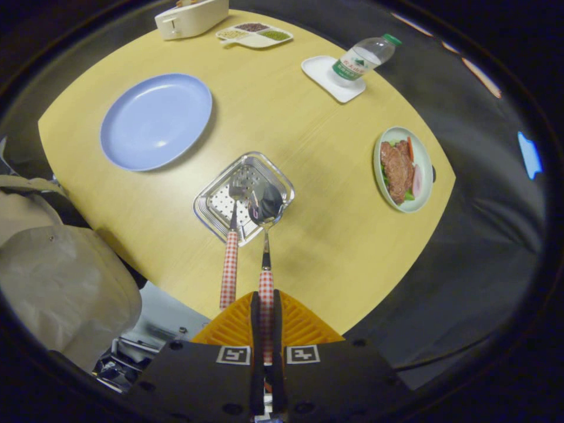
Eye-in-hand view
the fork seen at [230, 264] / the blue plate seen at [155, 120] distance: 30.7 cm
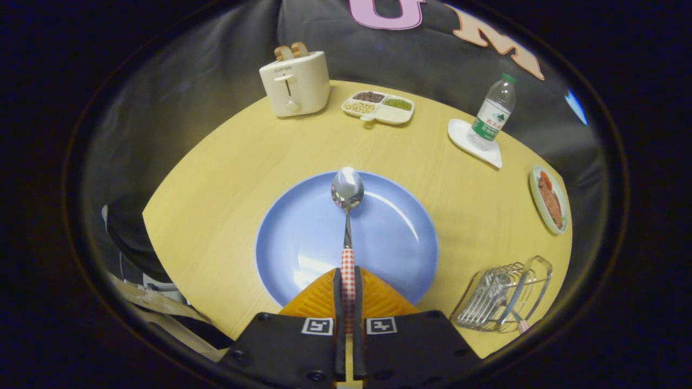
the round yellow table seen at [227, 162] / the spoon seen at [347, 189] distance: 28.6 cm
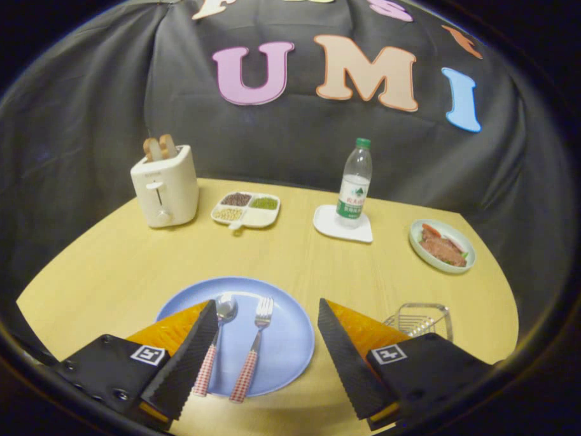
the wooden table seen at [129, 251] / point [213, 131] distance: 56.7 cm
